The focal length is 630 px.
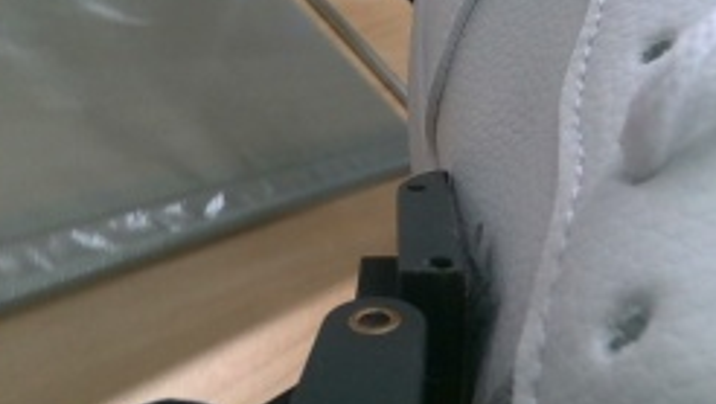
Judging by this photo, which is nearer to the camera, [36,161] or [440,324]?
[440,324]

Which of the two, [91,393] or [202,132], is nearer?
[91,393]

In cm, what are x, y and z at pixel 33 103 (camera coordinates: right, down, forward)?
(-15.8, -4.8, 33.3)

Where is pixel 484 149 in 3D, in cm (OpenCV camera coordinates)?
(2.1, -0.9, 10.2)

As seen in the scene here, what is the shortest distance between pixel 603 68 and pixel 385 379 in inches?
1.87

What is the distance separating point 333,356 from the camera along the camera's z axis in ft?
0.238

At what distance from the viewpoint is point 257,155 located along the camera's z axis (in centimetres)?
39.0

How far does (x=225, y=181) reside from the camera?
0.361 m

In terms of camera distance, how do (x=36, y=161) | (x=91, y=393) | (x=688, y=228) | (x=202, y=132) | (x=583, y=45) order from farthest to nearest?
(x=202, y=132)
(x=36, y=161)
(x=91, y=393)
(x=583, y=45)
(x=688, y=228)

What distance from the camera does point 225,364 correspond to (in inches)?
11.35

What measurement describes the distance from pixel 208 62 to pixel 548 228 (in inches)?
14.95

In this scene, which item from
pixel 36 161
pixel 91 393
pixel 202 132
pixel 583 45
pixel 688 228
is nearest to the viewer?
pixel 688 228

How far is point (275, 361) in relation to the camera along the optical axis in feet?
0.989

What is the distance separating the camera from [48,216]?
29.3 centimetres

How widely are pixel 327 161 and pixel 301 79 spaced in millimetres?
84

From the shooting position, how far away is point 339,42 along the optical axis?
54.4 cm

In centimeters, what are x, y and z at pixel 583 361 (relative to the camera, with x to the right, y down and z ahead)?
(2.3, 1.7, 6.2)

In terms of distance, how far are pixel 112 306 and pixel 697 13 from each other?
0.264m

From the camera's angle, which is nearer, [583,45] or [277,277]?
[583,45]

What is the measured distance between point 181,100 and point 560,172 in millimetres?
343

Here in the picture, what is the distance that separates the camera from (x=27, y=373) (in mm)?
247

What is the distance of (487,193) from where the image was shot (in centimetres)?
9.8

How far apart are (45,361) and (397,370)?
8.87 inches
